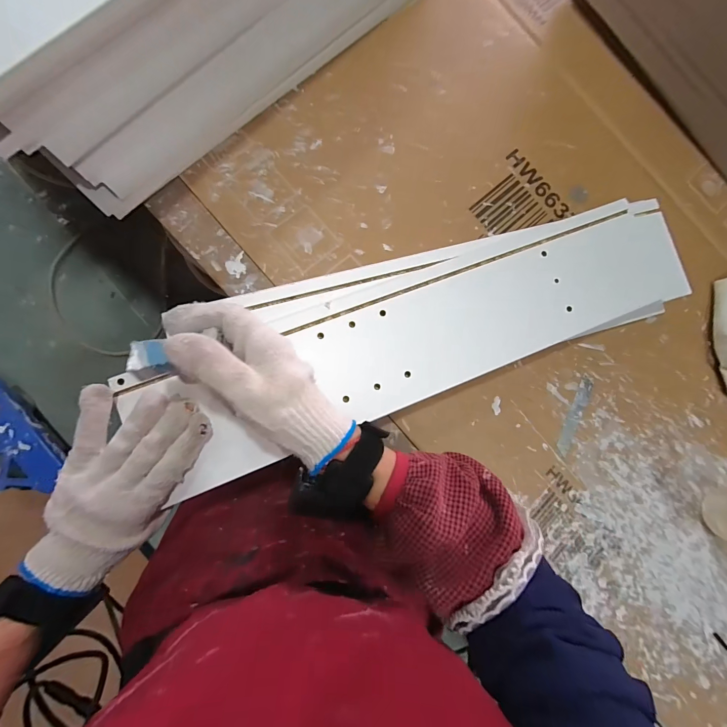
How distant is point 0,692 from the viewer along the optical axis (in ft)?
0.77

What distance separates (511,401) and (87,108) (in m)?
0.48

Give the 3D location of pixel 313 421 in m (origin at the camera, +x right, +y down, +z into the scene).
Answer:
(-0.035, 0.040, 0.245)

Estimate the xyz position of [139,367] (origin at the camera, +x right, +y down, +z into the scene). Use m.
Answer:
(-0.146, 0.002, 0.230)

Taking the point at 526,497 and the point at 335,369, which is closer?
the point at 335,369

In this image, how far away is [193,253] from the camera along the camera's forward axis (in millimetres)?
390

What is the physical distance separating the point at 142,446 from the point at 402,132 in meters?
0.45

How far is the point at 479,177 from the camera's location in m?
0.44

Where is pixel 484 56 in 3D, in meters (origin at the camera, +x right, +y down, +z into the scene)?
(0.159, -0.402, 0.461)

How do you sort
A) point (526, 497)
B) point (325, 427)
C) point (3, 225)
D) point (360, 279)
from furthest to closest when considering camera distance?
1. point (3, 225)
2. point (526, 497)
3. point (360, 279)
4. point (325, 427)

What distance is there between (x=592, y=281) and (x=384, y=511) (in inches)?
12.85

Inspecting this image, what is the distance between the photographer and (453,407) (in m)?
0.41

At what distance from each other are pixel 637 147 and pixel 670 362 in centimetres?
30.3

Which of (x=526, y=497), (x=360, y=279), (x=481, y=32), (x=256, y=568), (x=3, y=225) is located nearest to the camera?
(x=256, y=568)

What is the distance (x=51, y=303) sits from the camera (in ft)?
3.57

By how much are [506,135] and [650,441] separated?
1.387 feet

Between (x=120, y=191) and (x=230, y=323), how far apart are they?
234 mm

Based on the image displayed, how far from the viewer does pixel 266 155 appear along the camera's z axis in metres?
0.41

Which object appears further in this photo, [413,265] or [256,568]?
[413,265]

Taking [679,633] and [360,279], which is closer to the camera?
[360,279]

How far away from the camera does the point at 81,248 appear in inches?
42.02

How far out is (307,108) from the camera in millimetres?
421

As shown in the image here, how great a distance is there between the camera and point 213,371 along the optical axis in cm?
22.8
